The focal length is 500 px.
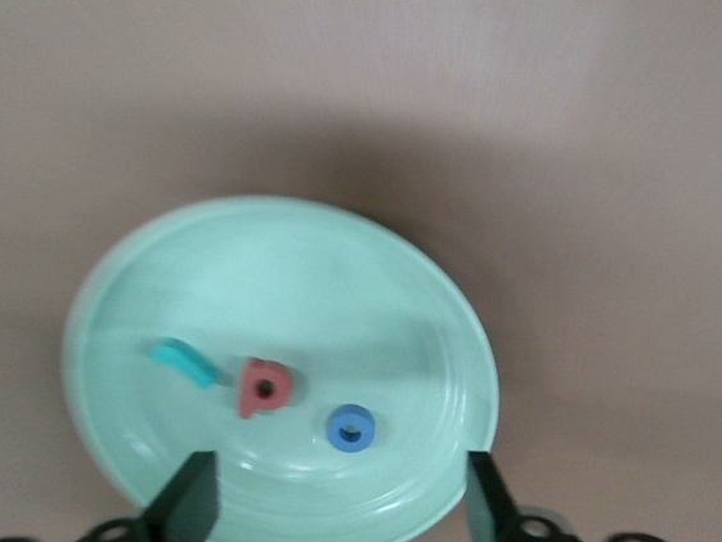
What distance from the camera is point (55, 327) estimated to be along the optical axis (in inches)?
9.96

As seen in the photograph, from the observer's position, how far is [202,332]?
242 mm

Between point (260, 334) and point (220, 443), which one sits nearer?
point (260, 334)

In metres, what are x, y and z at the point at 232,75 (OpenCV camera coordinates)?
(-0.053, -0.080, 0.206)

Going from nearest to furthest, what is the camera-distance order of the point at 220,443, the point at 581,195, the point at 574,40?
the point at 574,40 → the point at 581,195 → the point at 220,443

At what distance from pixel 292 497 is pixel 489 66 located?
23.6 cm

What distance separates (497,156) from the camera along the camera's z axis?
21.1cm

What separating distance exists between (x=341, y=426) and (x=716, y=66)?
22.7cm

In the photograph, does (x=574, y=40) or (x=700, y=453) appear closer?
(x=574, y=40)

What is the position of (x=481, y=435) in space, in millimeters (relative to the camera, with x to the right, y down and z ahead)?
(57, 78, 233)

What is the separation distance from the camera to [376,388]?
0.248 m

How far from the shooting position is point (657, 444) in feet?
0.840

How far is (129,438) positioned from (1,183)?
13.4cm

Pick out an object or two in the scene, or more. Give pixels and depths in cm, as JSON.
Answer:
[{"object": "green plate", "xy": [279, 242], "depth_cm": 22.1}]

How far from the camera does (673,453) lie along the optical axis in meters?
0.257

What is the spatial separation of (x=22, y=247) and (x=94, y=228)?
3.9 centimetres

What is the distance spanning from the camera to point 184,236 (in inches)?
8.34

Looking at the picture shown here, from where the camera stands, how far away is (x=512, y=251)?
0.739ft
